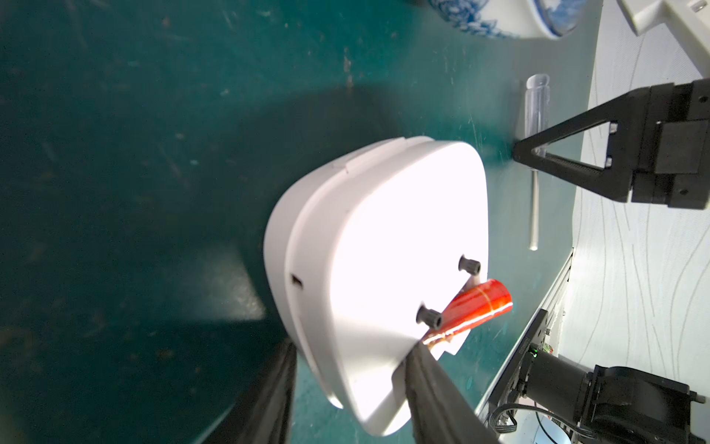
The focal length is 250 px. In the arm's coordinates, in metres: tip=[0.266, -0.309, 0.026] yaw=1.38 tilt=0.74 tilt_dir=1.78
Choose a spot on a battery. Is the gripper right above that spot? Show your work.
Battery: pixel (476, 307)
Spot straight below the gripper: (352, 356)
Gap right in the picture ≈ 0.054 m
Gap up in the picture ≈ 0.008 m
Picture right, in the arm's axes = (cos(yaw), sin(yaw)) = (cos(1.38), sin(1.38)) = (0.190, 0.982)
Picture up, in the arm's axes = (-sin(yaw), cos(yaw)) = (-0.982, 0.190)
Move = gap right × picture right + gap up × picture up = 0.054 × (0.190, 0.982) + 0.008 × (-0.982, 0.190) = (0.002, 0.055) m
Target = tip + move = (0.266, -0.309) + (0.002, 0.055) = (0.268, -0.254) m
Distance to move = √(0.002² + 0.055²) = 0.055 m
Lined up (within 0.02 m)? 0.055 ≥ 0.02, so no
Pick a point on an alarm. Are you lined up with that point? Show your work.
Alarm: pixel (384, 269)
Spot straight below the gripper: (352, 356)
Gap right in the picture ≈ 0.000 m
Gap up in the picture ≈ 0.039 m
Picture right, in the arm's axes = (cos(yaw), sin(yaw)) = (cos(1.38), sin(1.38)) = (0.190, 0.982)
Picture up, in the arm's axes = (-sin(yaw), cos(yaw)) = (-0.982, 0.190)
Move = gap right × picture right + gap up × picture up = 0.000 × (0.190, 0.982) + 0.039 × (-0.982, 0.190) = (-0.038, 0.007) m
Target = tip + move = (0.266, -0.309) + (-0.038, 0.007) = (0.228, -0.302) m
Distance to move = √((-0.038)² + 0.007²) = 0.039 m
Lined up (within 0.02 m)? 0.039 ≥ 0.02, so no
